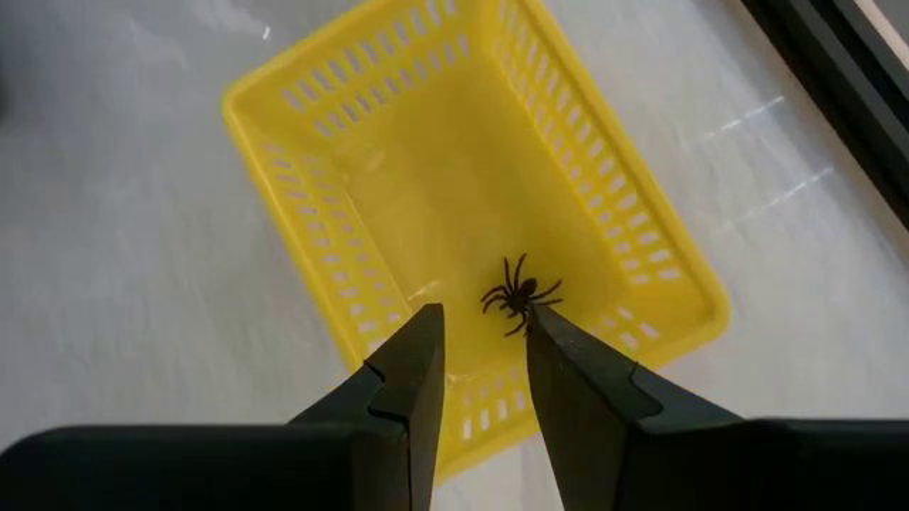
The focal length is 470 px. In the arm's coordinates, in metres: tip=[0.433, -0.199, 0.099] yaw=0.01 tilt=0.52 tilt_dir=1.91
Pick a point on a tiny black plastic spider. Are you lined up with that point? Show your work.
Tiny black plastic spider: pixel (516, 293)
Where the gripper would land: (516, 324)
Error right in the image: about 0.000 m
Error up in the image: about 0.013 m
Image right, in the arm's axes = (cos(yaw), sin(yaw)) = (cos(0.01), sin(0.01)) = (1.000, 0.010)
Image up, in the arm's axes = (-sin(yaw), cos(yaw)) = (-0.010, 1.000)
Move = error right * image right + error up * image up = 0.000 * (1.000, 0.010) + 0.013 * (-0.010, 1.000) = (0.000, 0.013) m
New position = tip + move = (0.433, -0.199) + (0.000, 0.013) = (0.433, -0.186) m
Length of the move = sqrt(0.000^2 + 0.013^2) = 0.013 m
Lined up (within 0.02 m)? 0.013 < 0.02, so yes
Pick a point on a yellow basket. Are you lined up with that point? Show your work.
Yellow basket: pixel (436, 149)
Where the gripper would land: (516, 324)
Error right in the image: about -0.033 m
Error up in the image: about 0.076 m
Image right, in the arm's axes = (cos(yaw), sin(yaw)) = (cos(0.01), sin(0.01)) = (1.000, 0.010)
Image up, in the arm's axes = (-sin(yaw), cos(yaw)) = (-0.010, 1.000)
Move = error right * image right + error up * image up = -0.033 * (1.000, 0.010) + 0.076 * (-0.010, 1.000) = (-0.034, 0.076) m
New position = tip + move = (0.433, -0.199) + (-0.034, 0.076) = (0.399, -0.123) m
Length of the move = sqrt((-0.034)^2 + 0.076^2) = 0.083 m
Lined up (within 0.02 m)? 0.083 >= 0.02, so no
